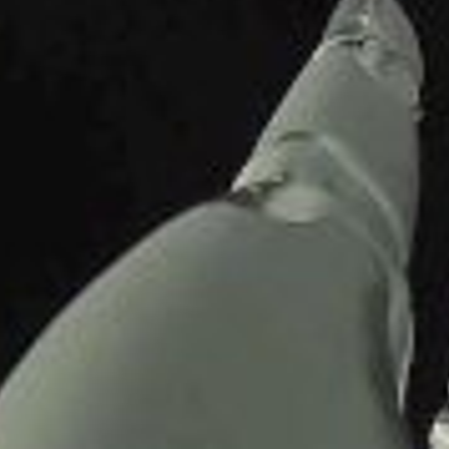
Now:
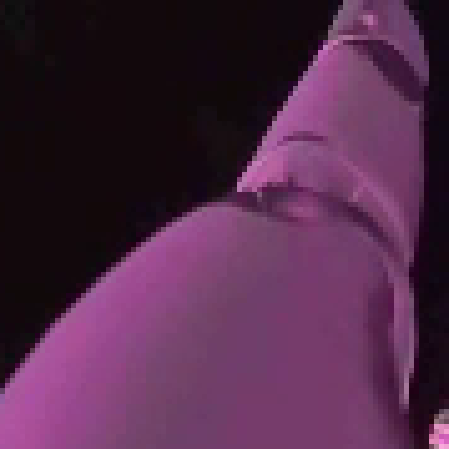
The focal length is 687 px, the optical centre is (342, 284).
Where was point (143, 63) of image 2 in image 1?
[135, 20]
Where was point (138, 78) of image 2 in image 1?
[130, 35]
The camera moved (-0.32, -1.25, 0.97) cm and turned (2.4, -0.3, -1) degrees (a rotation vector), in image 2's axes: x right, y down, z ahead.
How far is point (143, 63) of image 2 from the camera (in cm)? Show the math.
In image 1: (135, 20)
Lens distortion: too large to triangulate
Depth by eye ≈ 66.8 cm
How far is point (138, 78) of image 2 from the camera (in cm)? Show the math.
In image 1: (130, 35)
Lens distortion: too large to triangulate
Depth by eye ≈ 66.6 cm
